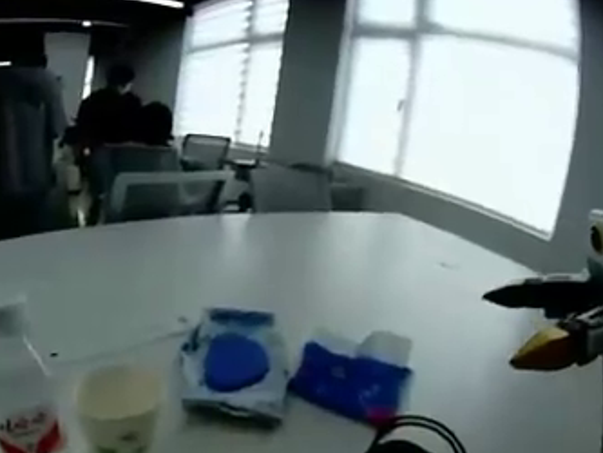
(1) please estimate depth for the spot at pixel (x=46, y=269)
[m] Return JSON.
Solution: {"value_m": 0.623}
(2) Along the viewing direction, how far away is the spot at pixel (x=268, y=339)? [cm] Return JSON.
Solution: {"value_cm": 46.5}
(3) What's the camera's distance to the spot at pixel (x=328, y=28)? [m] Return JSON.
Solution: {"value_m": 3.030}
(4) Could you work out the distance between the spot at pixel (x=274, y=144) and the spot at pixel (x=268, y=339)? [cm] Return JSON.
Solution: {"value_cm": 330.2}
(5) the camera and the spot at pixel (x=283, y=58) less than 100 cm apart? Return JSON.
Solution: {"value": false}
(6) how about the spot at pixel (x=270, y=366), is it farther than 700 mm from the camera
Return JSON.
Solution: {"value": false}
